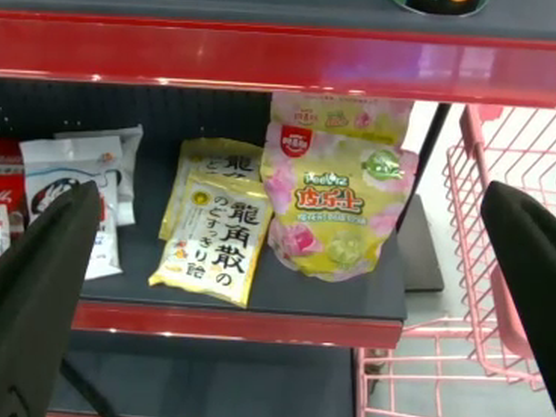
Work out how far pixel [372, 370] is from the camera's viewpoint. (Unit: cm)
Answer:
From the look of it, pixel [372, 370] is 102.3 cm from the camera.
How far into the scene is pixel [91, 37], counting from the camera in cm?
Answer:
Measured from the camera, pixel [91, 37] is 30.2 cm away.
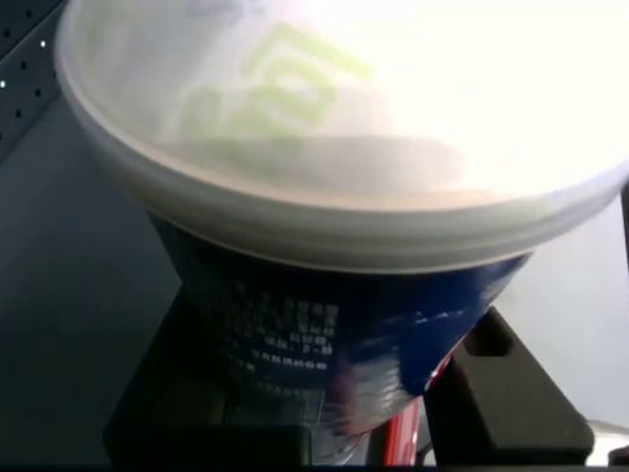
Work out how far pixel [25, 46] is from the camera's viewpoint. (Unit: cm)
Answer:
From the look of it, pixel [25, 46] is 31.4 cm from the camera.
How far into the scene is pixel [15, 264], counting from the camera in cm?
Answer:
Measured from the camera, pixel [15, 264] is 25.8 cm away.
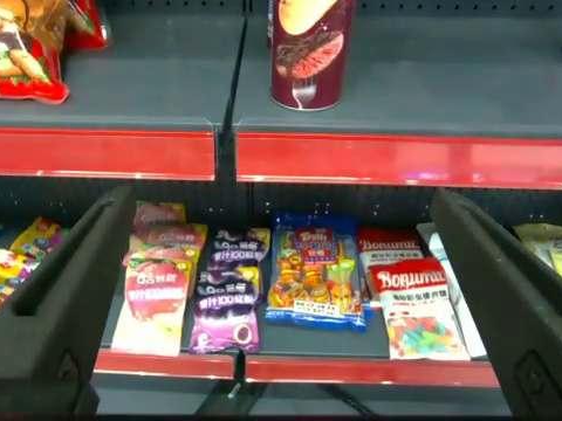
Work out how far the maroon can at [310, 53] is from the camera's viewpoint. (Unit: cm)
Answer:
From the look of it, the maroon can at [310, 53] is 30.8 cm from the camera.
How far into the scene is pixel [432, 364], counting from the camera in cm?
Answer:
Measured from the camera, pixel [432, 364] is 61.4 cm away.
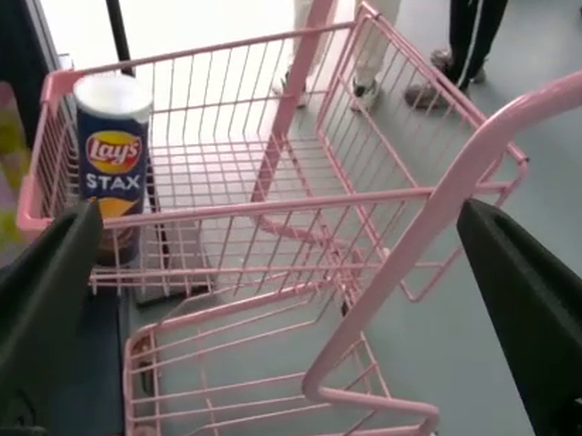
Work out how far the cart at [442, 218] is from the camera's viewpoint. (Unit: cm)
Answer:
From the look of it, the cart at [442, 218] is 43.7 cm from the camera.
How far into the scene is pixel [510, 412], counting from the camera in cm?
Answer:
Measured from the camera, pixel [510, 412] is 115.0 cm away.
